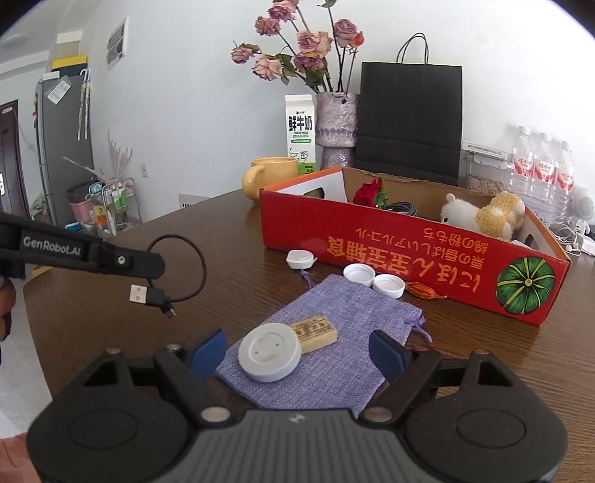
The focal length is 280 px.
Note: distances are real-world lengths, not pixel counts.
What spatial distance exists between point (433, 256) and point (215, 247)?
0.827ft

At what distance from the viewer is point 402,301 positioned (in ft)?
0.76

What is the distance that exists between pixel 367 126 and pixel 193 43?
940 mm

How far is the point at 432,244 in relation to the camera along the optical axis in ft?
0.71

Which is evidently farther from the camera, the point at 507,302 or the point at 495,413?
the point at 507,302

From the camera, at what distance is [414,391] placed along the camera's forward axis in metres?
0.06

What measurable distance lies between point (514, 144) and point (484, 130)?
0.09 metres

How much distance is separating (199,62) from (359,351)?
4.122 ft

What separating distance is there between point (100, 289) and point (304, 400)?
25.4 centimetres

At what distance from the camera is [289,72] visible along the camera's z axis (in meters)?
0.58

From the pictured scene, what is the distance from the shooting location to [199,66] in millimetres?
890

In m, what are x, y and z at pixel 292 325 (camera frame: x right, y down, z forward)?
(-0.004, 0.039, 0.188)

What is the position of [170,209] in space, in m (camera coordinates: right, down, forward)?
(-0.708, -0.327, 1.393)

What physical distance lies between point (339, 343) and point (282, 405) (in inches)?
2.53

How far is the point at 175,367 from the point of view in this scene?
0.07 metres

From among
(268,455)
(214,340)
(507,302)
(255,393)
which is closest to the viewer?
(268,455)

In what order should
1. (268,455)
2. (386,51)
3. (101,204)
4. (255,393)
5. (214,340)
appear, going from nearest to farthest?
(268,455) < (214,340) < (255,393) < (386,51) < (101,204)

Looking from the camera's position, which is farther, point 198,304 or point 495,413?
point 198,304

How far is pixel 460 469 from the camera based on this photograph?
34mm

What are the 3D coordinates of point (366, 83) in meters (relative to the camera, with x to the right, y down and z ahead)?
(0.162, -0.443, 0.538)

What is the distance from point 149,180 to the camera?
142.6cm

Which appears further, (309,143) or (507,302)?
(309,143)

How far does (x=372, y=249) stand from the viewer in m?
0.25
